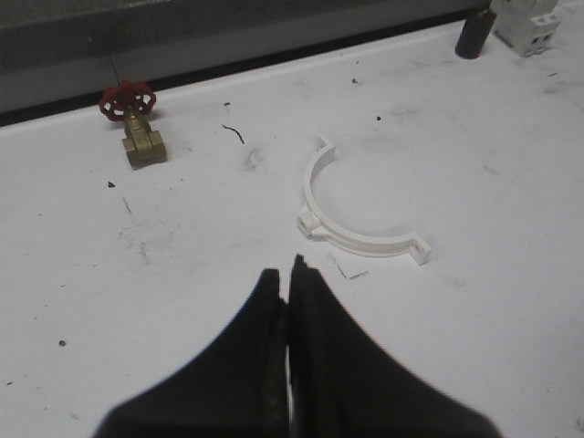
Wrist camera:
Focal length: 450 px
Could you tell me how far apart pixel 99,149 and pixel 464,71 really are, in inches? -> approx. 16.3 in
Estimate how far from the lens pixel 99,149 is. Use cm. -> approx. 42.9 cm
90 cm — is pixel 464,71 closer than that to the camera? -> yes
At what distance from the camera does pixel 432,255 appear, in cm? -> approx. 36.9 cm
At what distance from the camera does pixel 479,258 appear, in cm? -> approx. 36.8 cm
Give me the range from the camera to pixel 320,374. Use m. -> approx. 0.073 m
